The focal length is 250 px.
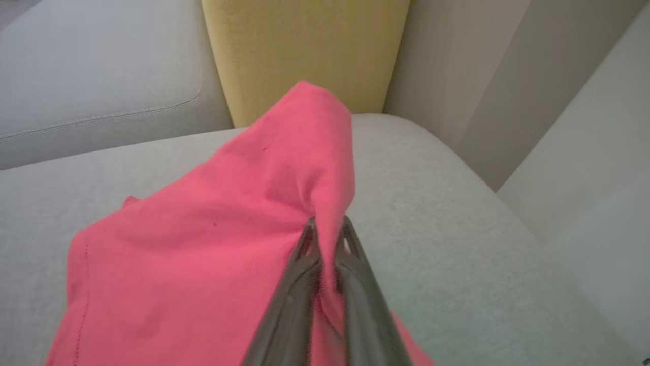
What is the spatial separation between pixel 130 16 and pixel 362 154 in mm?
766

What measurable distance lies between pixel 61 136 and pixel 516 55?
26.67 inches

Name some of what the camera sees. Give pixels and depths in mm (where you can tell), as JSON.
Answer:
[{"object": "pale wall", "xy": [508, 77], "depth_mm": 335}, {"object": "garment", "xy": [214, 244]}]

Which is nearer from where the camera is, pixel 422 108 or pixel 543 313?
pixel 543 313

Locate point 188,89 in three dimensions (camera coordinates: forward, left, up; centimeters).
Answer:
(45.5, 25.2, 21.0)

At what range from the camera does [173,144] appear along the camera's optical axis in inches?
12.02

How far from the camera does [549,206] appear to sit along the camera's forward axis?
0.534 metres

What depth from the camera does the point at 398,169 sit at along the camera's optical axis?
0.299m

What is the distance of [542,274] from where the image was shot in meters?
0.224

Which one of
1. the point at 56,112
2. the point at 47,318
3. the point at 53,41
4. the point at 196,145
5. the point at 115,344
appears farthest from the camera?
the point at 53,41

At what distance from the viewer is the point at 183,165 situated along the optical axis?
270 mm

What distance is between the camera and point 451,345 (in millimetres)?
178

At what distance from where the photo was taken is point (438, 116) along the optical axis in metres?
0.426

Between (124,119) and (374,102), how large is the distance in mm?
439

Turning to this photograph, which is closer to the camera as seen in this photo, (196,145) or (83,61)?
(196,145)

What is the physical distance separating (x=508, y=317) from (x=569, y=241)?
488 millimetres

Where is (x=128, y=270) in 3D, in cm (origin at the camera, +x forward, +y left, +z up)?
(15.4, 12.4, -4.2)

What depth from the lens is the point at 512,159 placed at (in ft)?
1.755
